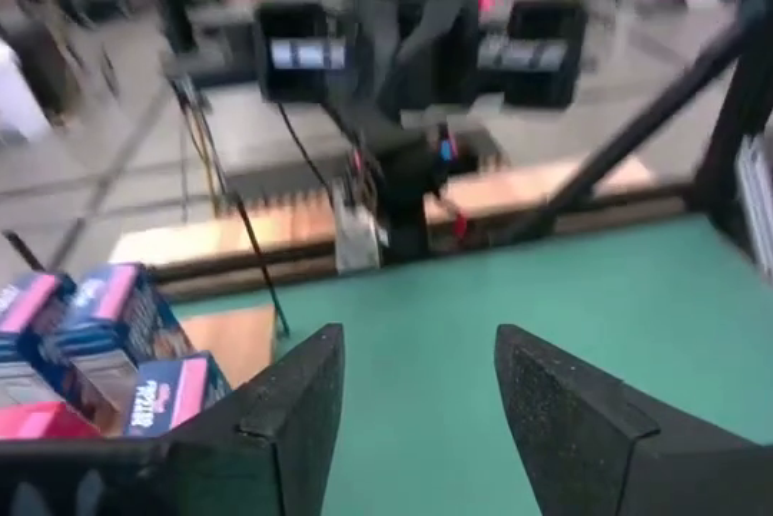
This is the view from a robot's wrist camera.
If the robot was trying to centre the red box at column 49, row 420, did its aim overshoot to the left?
no
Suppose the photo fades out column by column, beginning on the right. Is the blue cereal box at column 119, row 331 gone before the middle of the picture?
no
